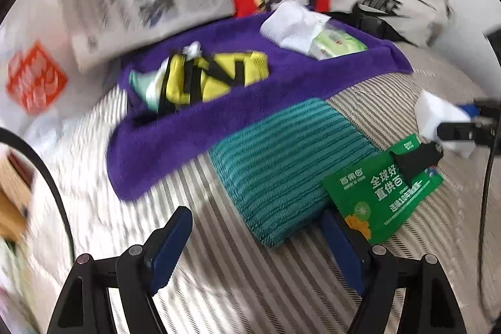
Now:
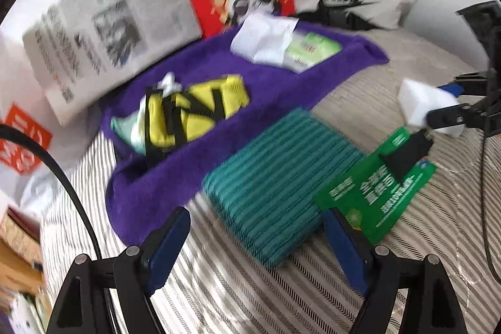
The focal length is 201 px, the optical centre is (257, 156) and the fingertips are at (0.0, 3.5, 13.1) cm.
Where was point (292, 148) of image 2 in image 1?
[306, 130]
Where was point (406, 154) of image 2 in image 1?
[415, 160]
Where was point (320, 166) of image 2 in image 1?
[332, 151]
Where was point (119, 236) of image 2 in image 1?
[112, 183]
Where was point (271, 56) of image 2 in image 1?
[298, 43]
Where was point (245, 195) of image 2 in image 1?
[253, 165]
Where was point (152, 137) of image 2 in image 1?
[168, 93]
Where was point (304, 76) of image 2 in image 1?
[328, 63]
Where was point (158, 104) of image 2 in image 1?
[180, 64]
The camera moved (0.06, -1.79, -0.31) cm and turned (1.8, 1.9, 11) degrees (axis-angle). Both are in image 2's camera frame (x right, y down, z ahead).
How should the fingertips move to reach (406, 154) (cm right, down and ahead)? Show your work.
Match in image 1: (415, 160)
Lens distortion: too large to triangulate
Depth ~ 13.9 cm
Right of the camera ~ 13.0 cm
Down from the camera ~ -0.1 cm
Offset = (right, down, depth) - fingertips = (13.0, -0.1, 13.9) - (0.0, 3.5, 13.1) = (13.0, -3.6, 0.8) cm
Between the fingers? no
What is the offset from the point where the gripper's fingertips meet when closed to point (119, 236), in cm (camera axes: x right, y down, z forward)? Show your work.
Match in image 1: (112, 183)
Lens distortion: too large to triangulate
Depth ~ 13.4 cm
Right of the camera ~ -12.0 cm
Down from the camera ~ 7.0 cm
Offset = (right, down, depth) - fingertips = (-12.0, 7.0, 13.4) - (0.0, 3.5, 13.1) = (-12.0, 3.5, 0.3) cm
Between the fingers? no
